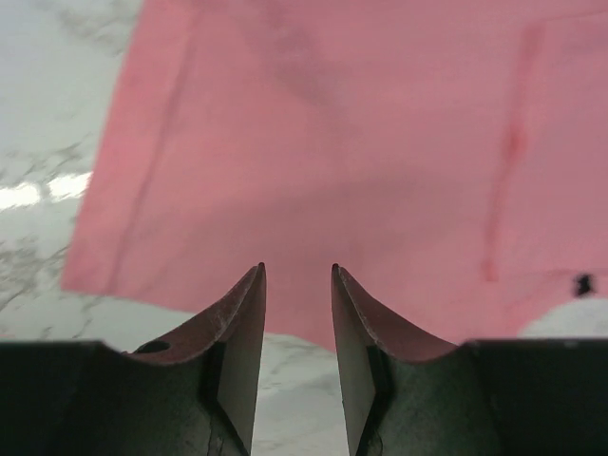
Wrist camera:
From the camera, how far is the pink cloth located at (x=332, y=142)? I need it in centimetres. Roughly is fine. 22 cm.
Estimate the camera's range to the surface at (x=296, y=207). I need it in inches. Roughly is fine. 9 in.
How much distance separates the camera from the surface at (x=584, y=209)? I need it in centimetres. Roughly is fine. 28 cm.
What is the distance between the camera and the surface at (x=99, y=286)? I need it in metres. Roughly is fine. 0.21 m.
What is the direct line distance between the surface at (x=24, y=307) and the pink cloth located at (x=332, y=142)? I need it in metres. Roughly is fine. 0.20 m.
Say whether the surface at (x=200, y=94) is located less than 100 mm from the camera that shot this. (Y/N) N.
